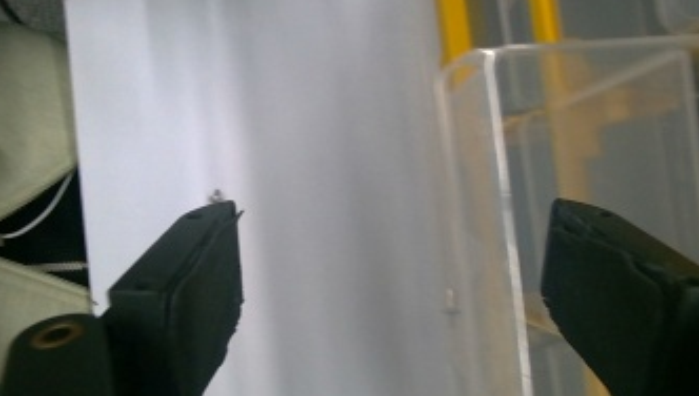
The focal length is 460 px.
[INFO] the drawer at x=577, y=114 depth (from camera): 21.1 cm.
[INFO] the point at x=123, y=196 z distance from camera: 29.8 cm.
[INFO] the drawer at x=577, y=114 distance from the point at x=245, y=93: 20.6 cm.
[INFO] the point at x=266, y=291 z distance from camera: 30.9 cm.
[INFO] closer: the point at x=245, y=93 or the point at x=571, y=110: The point at x=571, y=110.
[INFO] nearer of the point at x=554, y=188 and the point at x=41, y=13: The point at x=554, y=188.
[INFO] the point at x=167, y=350 depth from viewpoint: 6.6 cm.
